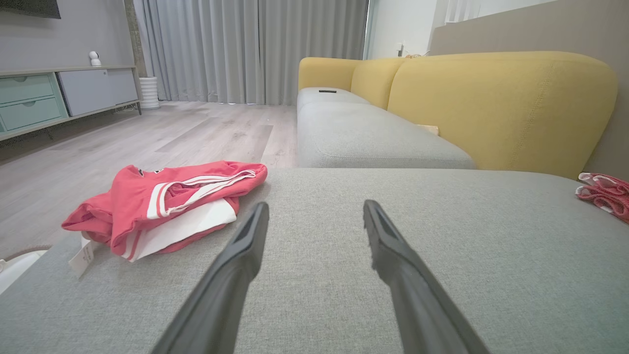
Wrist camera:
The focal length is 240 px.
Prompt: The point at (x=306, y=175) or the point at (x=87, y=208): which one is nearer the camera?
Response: the point at (x=87, y=208)

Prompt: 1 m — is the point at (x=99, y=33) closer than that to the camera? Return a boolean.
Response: false

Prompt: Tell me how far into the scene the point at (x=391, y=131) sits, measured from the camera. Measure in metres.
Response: ~0.913 m

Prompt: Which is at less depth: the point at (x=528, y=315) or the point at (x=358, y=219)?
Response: the point at (x=528, y=315)

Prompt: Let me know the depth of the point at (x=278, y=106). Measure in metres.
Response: ~3.586 m

